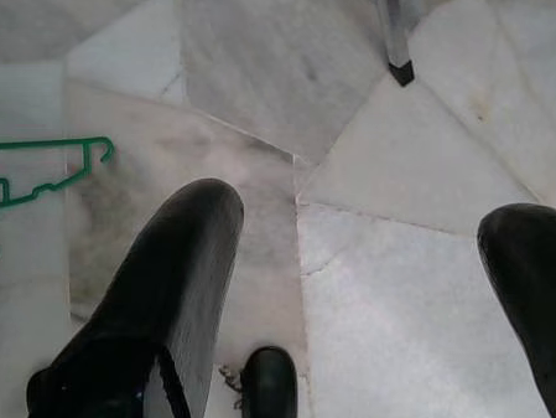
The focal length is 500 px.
How much distance separates the camera from pixel x=415, y=289, in centimetres? No need to be exact.
=> 64 centimeters
Guess how far pixel x=431, y=122 is from the lens. [centimetres] No need to be exact.
=> 67 centimeters
What's the range from the camera to pixel x=109, y=47, in centimetres? No need to be exact.
=> 71 centimeters
Kindly provide the distance between pixel x=431, y=122 and pixel x=40, y=262. [centimetres] No need to be exact.
=> 55 centimeters
Distance of pixel x=45, y=231 from the lens, in centimetres? No need to be exact.
=> 67 centimeters
